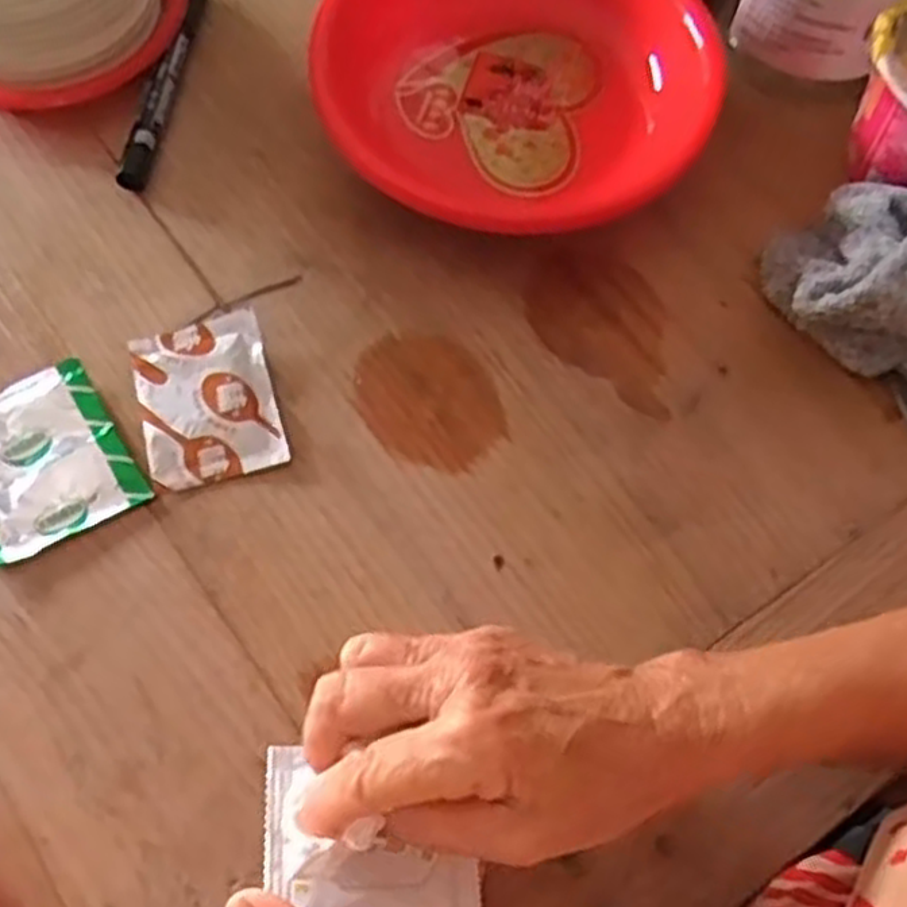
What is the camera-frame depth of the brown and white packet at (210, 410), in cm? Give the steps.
Edges: (193, 323), (231, 480)
True span across the view ≈ 7.2 cm
Span in the image = sqrt((231 - 193)^2 + (480 - 323)^2) = 162 px
Focal length ≈ 970 px
Distance from the camera = focal length * true span / span in the image = 970 * 7.2 / 162 = 43.1 cm
